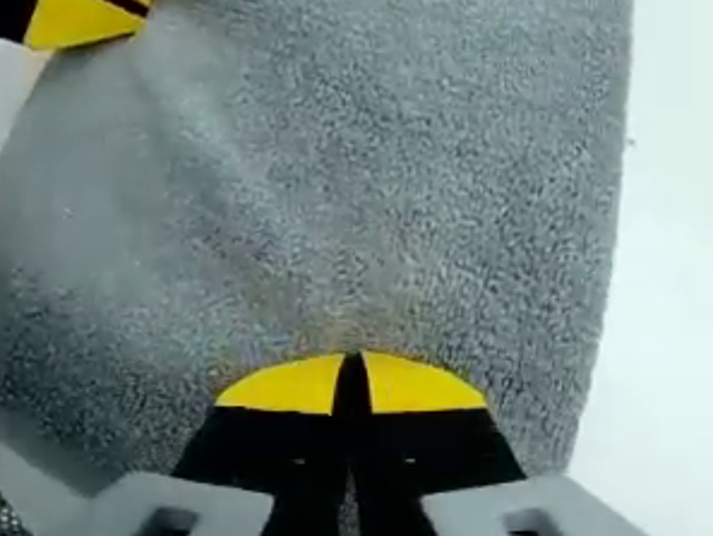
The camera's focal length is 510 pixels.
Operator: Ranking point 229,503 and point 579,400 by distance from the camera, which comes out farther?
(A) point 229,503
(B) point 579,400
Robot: B
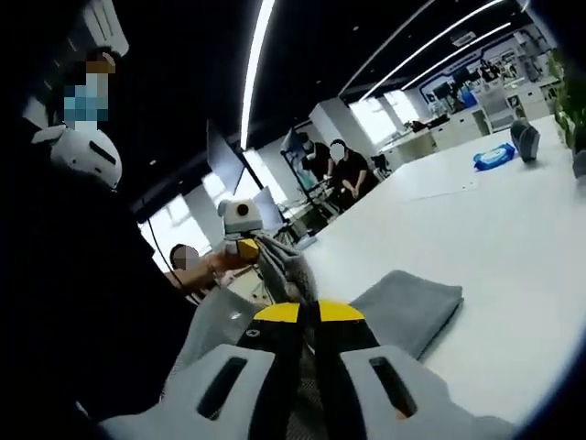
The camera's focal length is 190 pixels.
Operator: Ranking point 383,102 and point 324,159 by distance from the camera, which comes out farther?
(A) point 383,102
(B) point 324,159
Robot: A
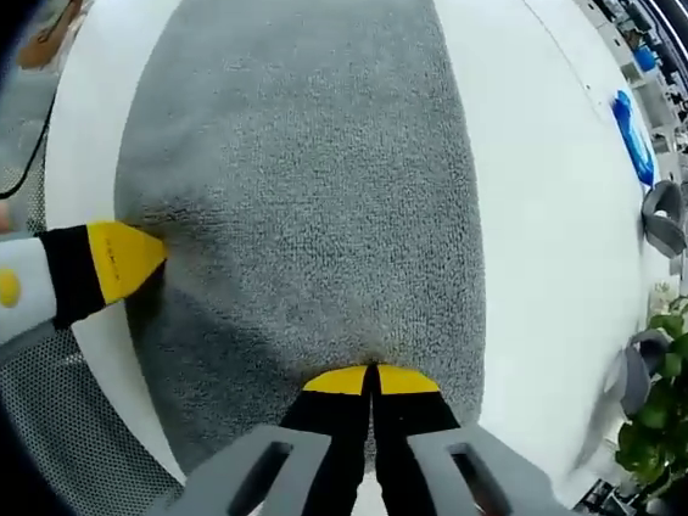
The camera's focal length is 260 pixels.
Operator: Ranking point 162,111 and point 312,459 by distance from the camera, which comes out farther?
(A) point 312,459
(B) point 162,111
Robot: B
